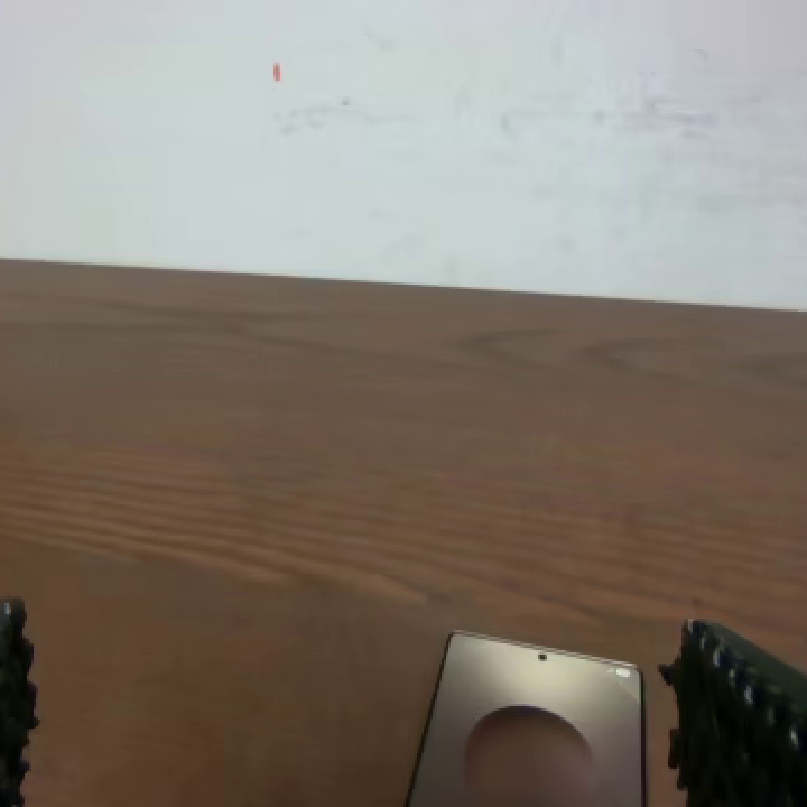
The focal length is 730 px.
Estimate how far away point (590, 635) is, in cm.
30.6
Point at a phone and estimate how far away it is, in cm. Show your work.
Pixel: (534, 736)
Endpoints: (429, 719), (644, 719)
Span in the image = 644 - 429 = 215 px
True span ≈ 7.7 cm
Depth = focal length · true span / span in the image = 730 · 7.7 / 215 = 26.1 cm
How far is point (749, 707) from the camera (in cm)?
7.8
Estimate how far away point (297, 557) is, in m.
0.345
